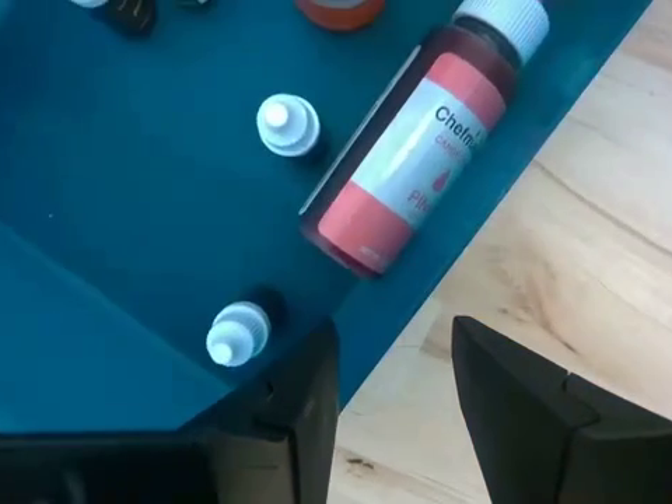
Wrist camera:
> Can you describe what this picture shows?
A dark gripper reaches over a blue surface holding several small bottles and a larger one lying on its side, with a pale wood-grain surface alongside.
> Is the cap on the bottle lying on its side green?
No, it's white.
> the pink bottle at x=410, y=151 relative to the jaws, all three axes please
Report lengths in cm. Positive means right and down and forward.
(0.7, -3.7, 4.1)
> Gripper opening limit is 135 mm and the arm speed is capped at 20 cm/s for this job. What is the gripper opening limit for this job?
The gripper opening limit is 135 mm.
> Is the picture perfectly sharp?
No, it's slightly soft.
